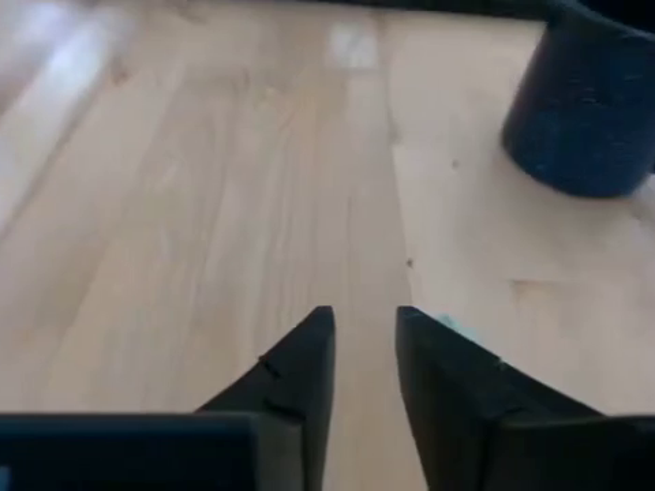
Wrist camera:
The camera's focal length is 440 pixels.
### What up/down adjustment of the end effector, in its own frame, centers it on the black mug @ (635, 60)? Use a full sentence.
The TCP, moving up or down in the gripper frame to center on the black mug @ (635, 60), needs to go 0.065 m up.

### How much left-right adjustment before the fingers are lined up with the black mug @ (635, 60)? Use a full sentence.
The side-to-side move that centers the gripper on the black mug @ (635, 60) is 0.127 m right.

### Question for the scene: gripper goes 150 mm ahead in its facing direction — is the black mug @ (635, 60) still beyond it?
No

